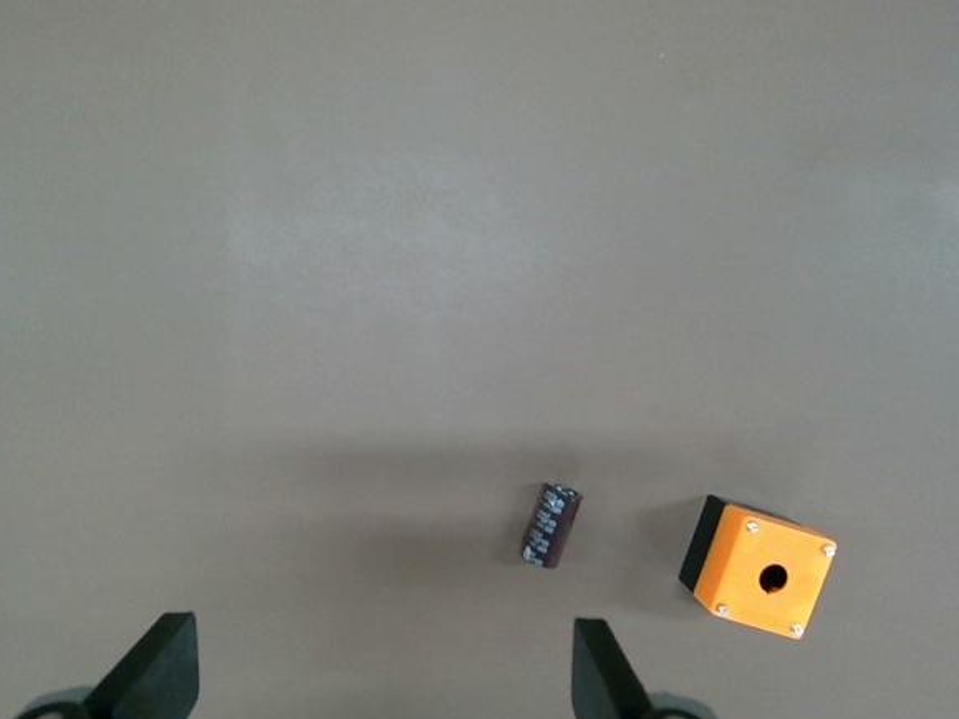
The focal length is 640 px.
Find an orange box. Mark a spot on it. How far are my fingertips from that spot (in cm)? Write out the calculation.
Where the fingertips would meet: at (390, 633), depth ≈ 16.4 cm
Orange box: at (754, 567), depth ≈ 45.7 cm
Ahead = object depth - fingertip depth = 45.7 - 16.4 = 29.3 cm
Right of the fingertips ≈ 24.2 cm
Down from the fingertips ≈ 6.0 cm
Total distance = √(ahead² + right² + down²) = √(29.3² + 24.2² + 6.0²) = 38.5 cm
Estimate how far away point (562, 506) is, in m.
0.488
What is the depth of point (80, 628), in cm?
52.5
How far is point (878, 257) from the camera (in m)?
0.495
